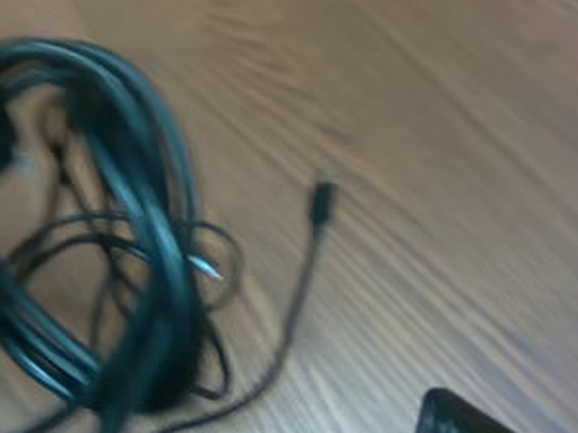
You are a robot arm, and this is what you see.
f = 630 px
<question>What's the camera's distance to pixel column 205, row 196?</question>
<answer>45.4cm.</answer>
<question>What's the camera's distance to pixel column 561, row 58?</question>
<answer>52.9cm.</answer>
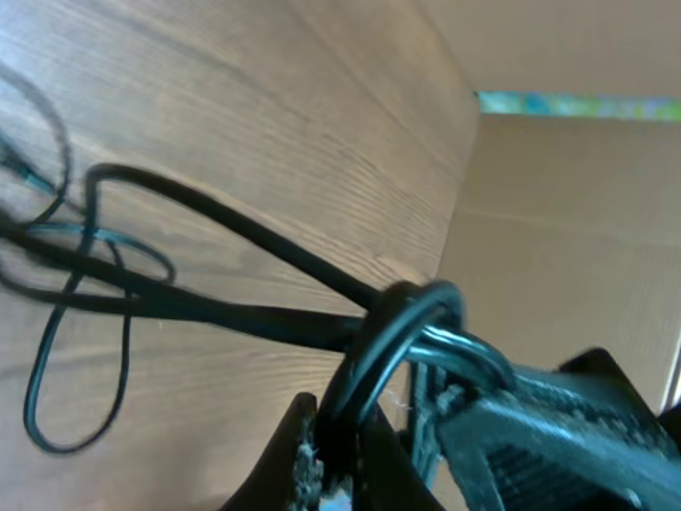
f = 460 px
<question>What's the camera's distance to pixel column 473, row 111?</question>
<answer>92.8cm.</answer>
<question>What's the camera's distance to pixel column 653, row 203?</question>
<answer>76.8cm.</answer>
